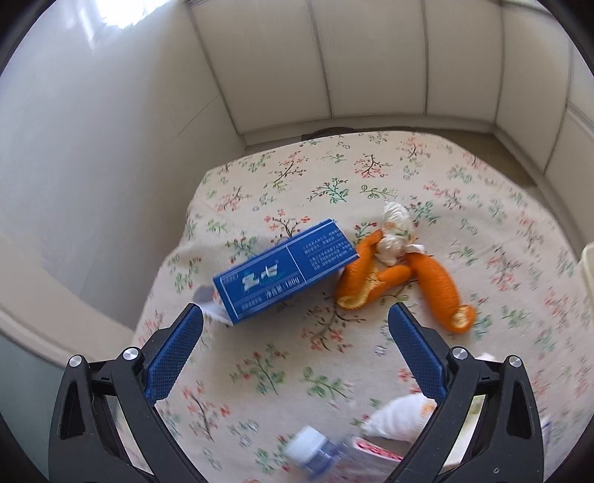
Input: Estimate the distance from the camera to the point at [456, 185]. Measure in cm. Digits only.
Output: 24.8
Input: Tell me the distance from the camera to the point at [108, 161]. Measure in cm. Digits only.
Output: 30.0
Input: I need to know which of the point at [408, 321] and the point at [238, 370] is farther from the camera.
Output: point at [238, 370]
Input: How far does the camera sit from the point at [207, 394]? Measure in cm. Digits only.
Output: 17.1
Input: So which is further, the point at [444, 347] or the point at [450, 156]?
Output: point at [450, 156]
Input: The point at [456, 185] and the point at [108, 161]: distance? Measure in cm. Digits only.
Output: 57.8
Input: If you stretched a string from the point at [238, 370] straight to the point at [450, 156], how long would it be? Measure in cm. Digits only.
Output: 41.5
